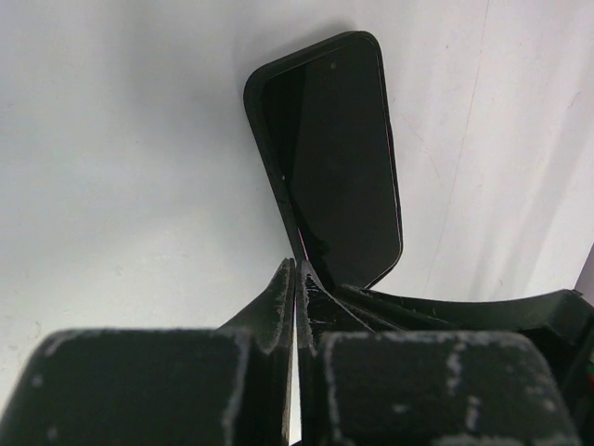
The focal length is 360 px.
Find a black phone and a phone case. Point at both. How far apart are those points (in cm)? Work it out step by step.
Black phone: at (316, 102), depth: about 17.0 cm
Phone case: at (252, 92), depth: about 15.3 cm
Difference in the image plane: about 2.8 cm
Depth difference = 17.0 - 15.3 = 1.7 cm
Distance = sqrt(difference in the image plane^2 + depth difference^2) = sqrt(2.8^2 + 1.7^2) = 3.3 cm
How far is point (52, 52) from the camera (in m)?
0.117
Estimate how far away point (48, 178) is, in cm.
12.9
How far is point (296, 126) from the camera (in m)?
0.169
